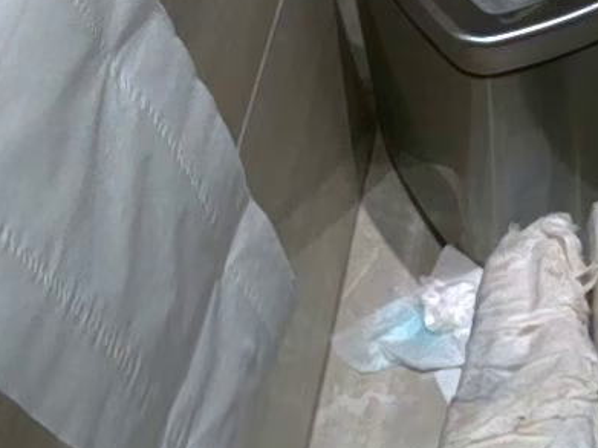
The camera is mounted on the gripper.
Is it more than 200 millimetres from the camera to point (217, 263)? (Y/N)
Y
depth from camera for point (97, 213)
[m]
0.236 metres
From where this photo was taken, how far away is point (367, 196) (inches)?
36.7 inches
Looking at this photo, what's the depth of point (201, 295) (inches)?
11.7 inches
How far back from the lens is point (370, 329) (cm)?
84.4 centimetres
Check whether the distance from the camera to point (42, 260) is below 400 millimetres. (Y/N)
Y
